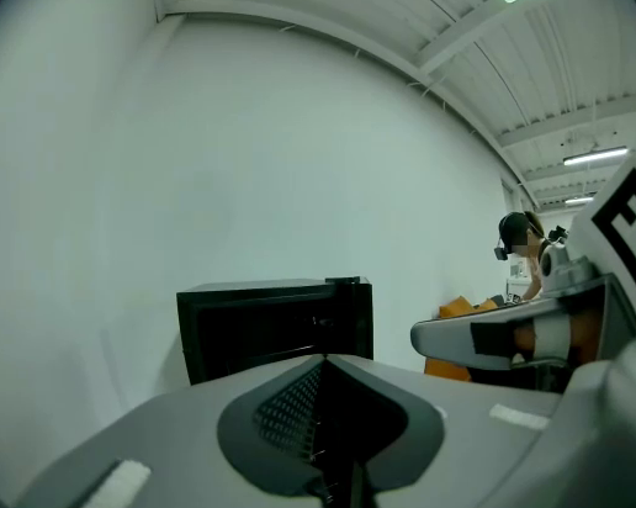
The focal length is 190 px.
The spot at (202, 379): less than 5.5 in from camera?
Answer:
Nope.
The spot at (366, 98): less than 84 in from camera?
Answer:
Yep.
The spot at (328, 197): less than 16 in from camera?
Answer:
Nope.
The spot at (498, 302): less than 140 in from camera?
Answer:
Yep.
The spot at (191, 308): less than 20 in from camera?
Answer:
Yep.
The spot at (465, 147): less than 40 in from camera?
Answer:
Nope.
